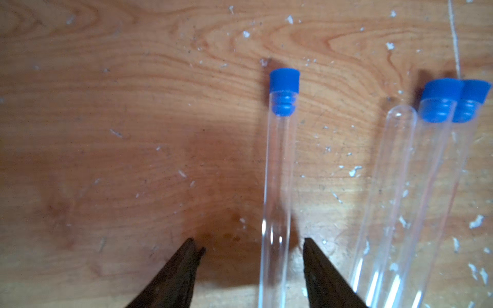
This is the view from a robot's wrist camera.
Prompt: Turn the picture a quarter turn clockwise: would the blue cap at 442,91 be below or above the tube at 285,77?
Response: Below.

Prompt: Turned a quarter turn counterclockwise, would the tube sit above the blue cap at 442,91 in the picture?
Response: No.

